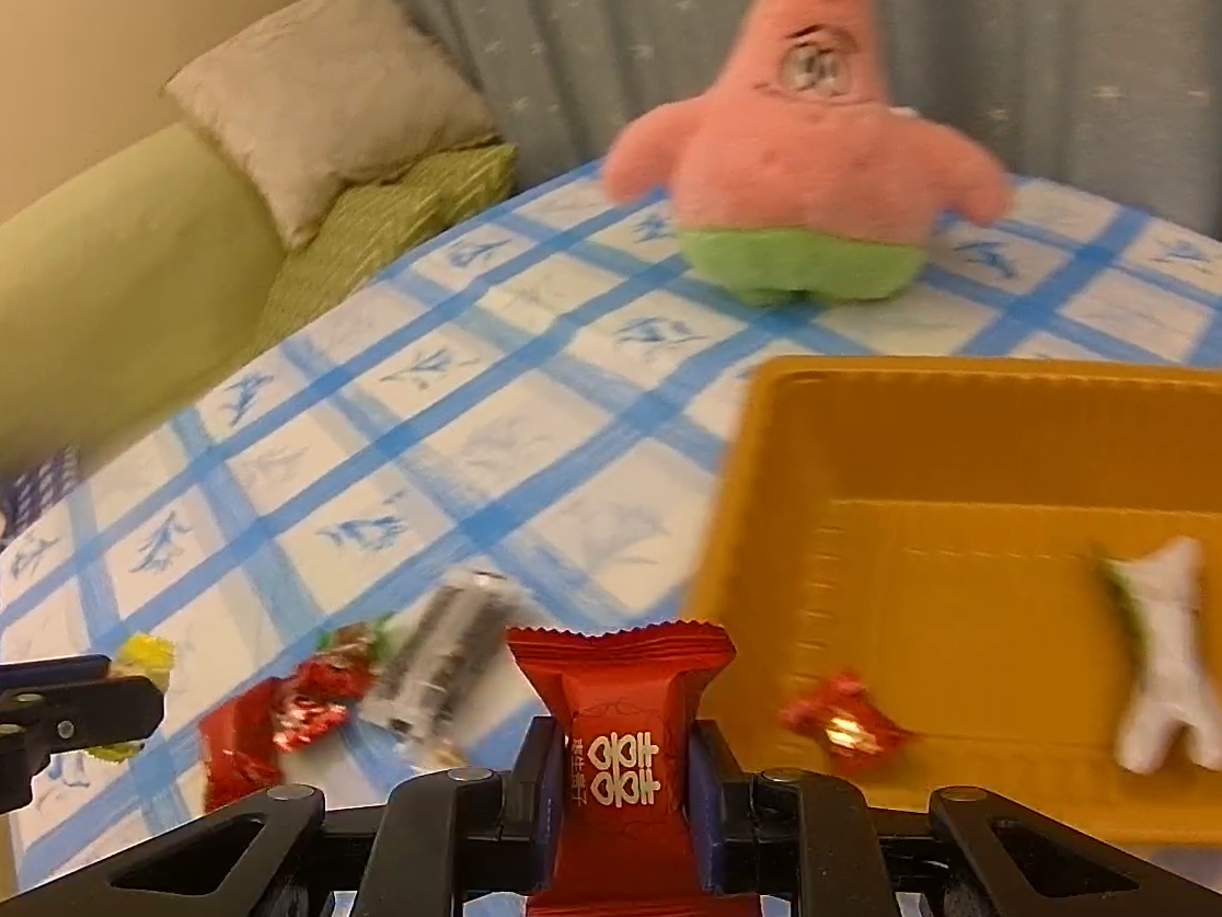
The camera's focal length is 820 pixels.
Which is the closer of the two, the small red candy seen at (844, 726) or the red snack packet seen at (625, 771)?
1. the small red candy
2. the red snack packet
2.

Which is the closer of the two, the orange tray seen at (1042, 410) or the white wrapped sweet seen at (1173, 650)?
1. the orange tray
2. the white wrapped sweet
2.

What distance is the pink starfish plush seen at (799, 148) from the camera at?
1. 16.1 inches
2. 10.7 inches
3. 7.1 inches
1.

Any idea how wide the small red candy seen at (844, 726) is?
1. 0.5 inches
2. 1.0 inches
2.

